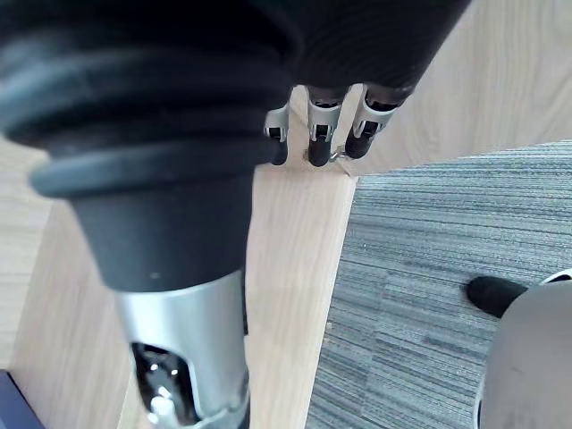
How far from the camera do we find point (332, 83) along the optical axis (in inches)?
3.18

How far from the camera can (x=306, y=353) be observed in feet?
1.934

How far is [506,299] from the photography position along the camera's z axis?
0.449 m

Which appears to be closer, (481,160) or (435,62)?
(435,62)

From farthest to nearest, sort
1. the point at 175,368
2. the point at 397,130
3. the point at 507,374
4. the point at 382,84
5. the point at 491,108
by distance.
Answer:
the point at 397,130, the point at 491,108, the point at 507,374, the point at 382,84, the point at 175,368

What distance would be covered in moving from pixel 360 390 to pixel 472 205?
444 mm

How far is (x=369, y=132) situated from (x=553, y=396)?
15.0 cm

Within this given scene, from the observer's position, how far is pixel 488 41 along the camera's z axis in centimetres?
28.1

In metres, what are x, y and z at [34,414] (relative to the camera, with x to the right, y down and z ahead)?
(-0.331, 0.256, 0.349)

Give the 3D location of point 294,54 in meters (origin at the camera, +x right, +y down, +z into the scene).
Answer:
(0.003, -0.039, 0.061)

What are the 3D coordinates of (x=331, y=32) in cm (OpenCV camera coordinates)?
(1.2, -4.3, 6.0)

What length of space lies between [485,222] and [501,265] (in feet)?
0.274

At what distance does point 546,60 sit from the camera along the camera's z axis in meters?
0.292

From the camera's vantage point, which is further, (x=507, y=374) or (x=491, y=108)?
(x=491, y=108)

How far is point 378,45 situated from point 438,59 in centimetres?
32.5

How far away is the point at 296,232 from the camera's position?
0.665m

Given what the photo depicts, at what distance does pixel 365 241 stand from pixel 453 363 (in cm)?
28.4

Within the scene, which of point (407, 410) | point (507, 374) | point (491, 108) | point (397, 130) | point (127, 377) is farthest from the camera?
point (407, 410)

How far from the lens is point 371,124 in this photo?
0.155 m

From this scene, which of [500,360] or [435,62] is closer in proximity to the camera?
[500,360]

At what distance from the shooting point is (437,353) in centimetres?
50.9

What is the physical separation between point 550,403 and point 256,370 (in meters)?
0.624

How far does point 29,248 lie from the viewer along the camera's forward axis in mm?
439
